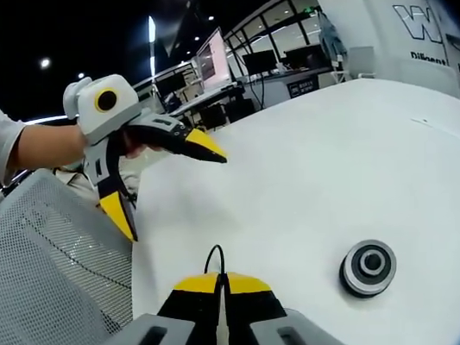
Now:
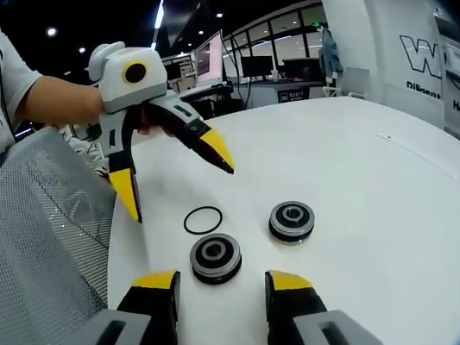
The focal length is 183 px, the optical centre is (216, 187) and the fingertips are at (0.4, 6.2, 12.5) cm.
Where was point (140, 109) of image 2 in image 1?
[121, 133]
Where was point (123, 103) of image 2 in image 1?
[103, 131]
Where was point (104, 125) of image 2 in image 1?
[90, 157]
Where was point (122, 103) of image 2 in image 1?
[103, 131]
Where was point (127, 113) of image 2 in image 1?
[109, 140]
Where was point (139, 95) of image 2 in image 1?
[116, 120]
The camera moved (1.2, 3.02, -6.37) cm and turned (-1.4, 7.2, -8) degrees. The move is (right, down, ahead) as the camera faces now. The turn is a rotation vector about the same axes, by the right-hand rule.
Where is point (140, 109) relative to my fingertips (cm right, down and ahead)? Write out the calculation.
In image 1: (121, 133)
Lens distortion: too large to triangulate
Depth by eye ≈ 19.1 cm
Right of the camera ≈ -9.2 cm
Down from the camera ≈ -9.3 cm
From the fingertips = (right, down, depth) - fingertips = (-9.2, -9.3, 19.1) - (0.4, 6.2, 12.5) = (-9.6, -15.5, 6.6) cm
Between the fingers? no
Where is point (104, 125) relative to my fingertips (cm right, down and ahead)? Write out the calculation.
In image 1: (90, 157)
Lens distortion: large, but it mostly cancels out here
With the camera's turn undone = (90, 157) rotated by (1.4, -7.2, 8) degrees = (58, 128)
Shift in x = 58 - 104 = -46 px
Pixels from centre = 58 - 216 = -158 px
Depth = (focal length · move right - pixels from centre · move ahead) / shift = (183 · 1.2 - (-158) · (-6.37)) / (-46) = (219.6 - 1006.46) / (-46) = -786.86 / (-46) = 17.1 cm
Right of the camera ≈ -12.7 cm
Down from the camera ≈ -7.1 cm
From the fingertips = (right, down, depth) - fingertips = (-12.7, -7.1, 17.1) - (0.4, 6.2, 12.5) = (-13.1, -13.3, 4.6) cm
Between the fingers? no
